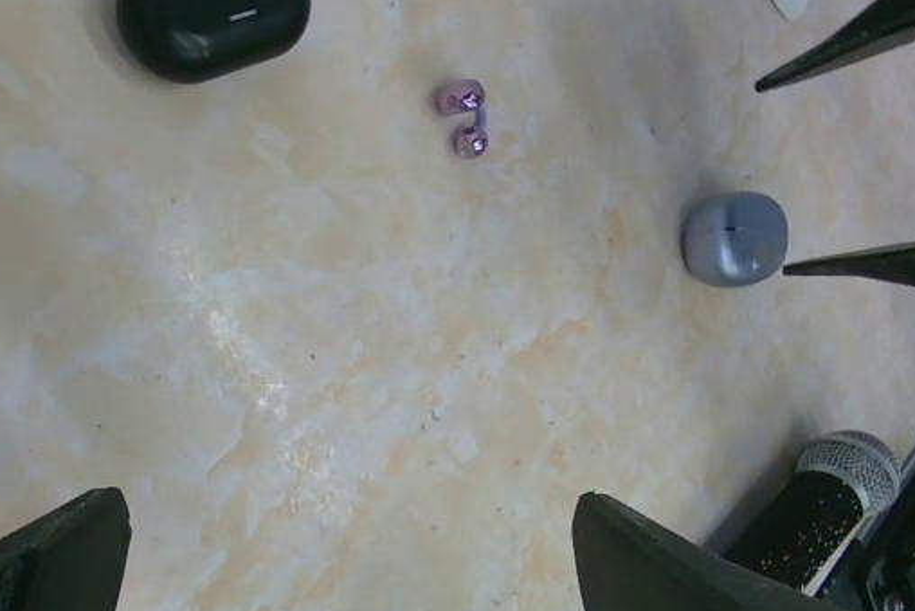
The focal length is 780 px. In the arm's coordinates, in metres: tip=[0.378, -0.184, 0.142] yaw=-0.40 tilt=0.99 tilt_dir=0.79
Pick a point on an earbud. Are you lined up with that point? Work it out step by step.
Earbud: at (462, 94)
Where the gripper would land, going straight down: (153, 479)
Gap right in the picture ~ 0.114 m
Gap up in the picture ~ 0.147 m
Picture right, in the arm's axes = (cos(yaw), sin(yaw)) = (cos(-0.40), sin(-0.40)) = (0.921, -0.389)
Picture up, in the arm's axes = (-sin(yaw), cos(yaw)) = (0.389, 0.921)
Move = gap right * picture right + gap up * picture up = 0.114 * (0.921, -0.389) + 0.147 * (0.389, 0.921) = (0.162, 0.091) m
Target = tip + move = (0.378, -0.184) + (0.162, 0.091) = (0.540, -0.093) m
Length of the move = sqrt(0.162**2 + 0.091**2) = 0.186 m
Lined up (within 0.02 m)? 0.186 >= 0.02, so no
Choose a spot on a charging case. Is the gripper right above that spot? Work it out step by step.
Charging case: at (200, 27)
Where the gripper would land, going straight down: (153, 479)
Gap right in the picture ~ 0.003 m
Gap up in the picture ~ 0.138 m
Picture right, in the arm's axes = (cos(yaw), sin(yaw)) = (cos(-0.40), sin(-0.40)) = (0.921, -0.389)
Picture up, in the arm's axes = (-sin(yaw), cos(yaw)) = (0.389, 0.921)
Move = gap right * picture right + gap up * picture up = 0.003 * (0.921, -0.389) + 0.138 * (0.389, 0.921) = (0.056, 0.126) m
Target = tip + move = (0.378, -0.184) + (0.056, 0.126) = (0.434, -0.058) m
Length of the move = sqrt(0.056**2 + 0.126**2) = 0.138 m
Lined up (within 0.02 m)? 0.138 >= 0.02, so no
